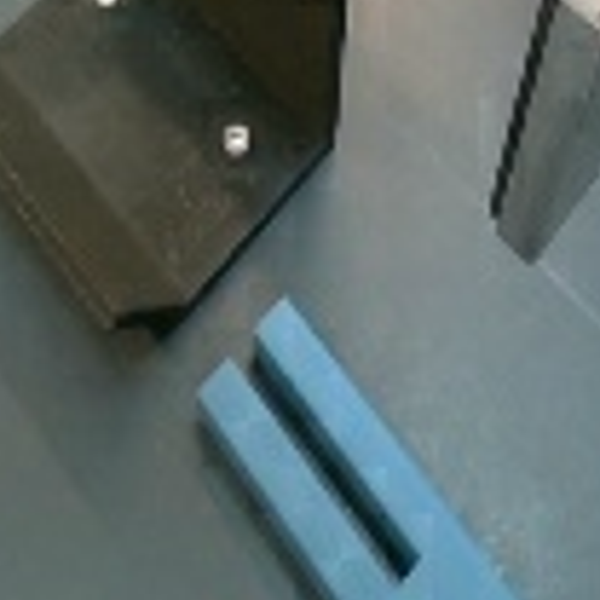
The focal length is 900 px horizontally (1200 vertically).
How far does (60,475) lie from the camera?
0.30m

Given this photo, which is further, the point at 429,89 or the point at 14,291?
the point at 429,89

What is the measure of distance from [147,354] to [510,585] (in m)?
0.13

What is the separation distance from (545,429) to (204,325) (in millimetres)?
117

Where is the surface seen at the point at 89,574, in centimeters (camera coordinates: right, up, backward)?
(-6.5, -6.3, -28.6)

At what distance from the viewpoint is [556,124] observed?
0.386ft

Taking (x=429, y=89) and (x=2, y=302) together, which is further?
(x=429, y=89)

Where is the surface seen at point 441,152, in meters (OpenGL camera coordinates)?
(0.054, 0.042, -0.343)

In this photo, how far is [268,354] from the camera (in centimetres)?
29.8

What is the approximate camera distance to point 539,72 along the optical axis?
117mm

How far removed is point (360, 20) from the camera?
1.197 feet

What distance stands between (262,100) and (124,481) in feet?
0.38

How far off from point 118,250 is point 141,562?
0.08m

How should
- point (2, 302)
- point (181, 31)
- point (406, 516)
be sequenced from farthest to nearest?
point (181, 31) → point (2, 302) → point (406, 516)

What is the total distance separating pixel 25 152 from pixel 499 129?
17.7cm

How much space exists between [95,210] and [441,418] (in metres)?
0.13

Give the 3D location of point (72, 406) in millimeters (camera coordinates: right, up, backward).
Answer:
(-76, -26, -304)

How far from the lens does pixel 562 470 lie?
0.30 meters

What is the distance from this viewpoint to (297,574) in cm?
28.8

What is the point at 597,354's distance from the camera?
0.32 m

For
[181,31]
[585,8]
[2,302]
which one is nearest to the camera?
[585,8]

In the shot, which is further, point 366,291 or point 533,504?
point 366,291

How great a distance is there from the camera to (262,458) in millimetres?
284
